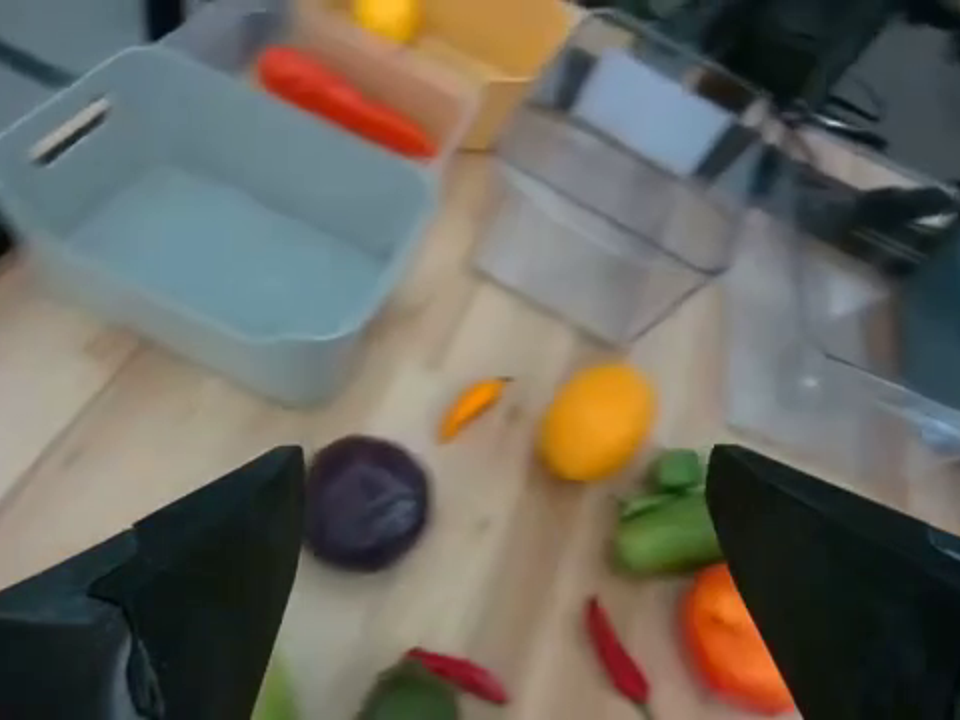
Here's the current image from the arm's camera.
<question>How far do the arm's fingertips sit from the orange tomato at pixel (729, 651)?
1: 25.7 cm
2: 41.0 cm</question>
<answer>1</answer>
<question>How far does the orange round fruit at pixel (595, 429) sit from the gripper fingertips?
1: 24.7 cm
2: 11.8 cm</question>
<answer>1</answer>
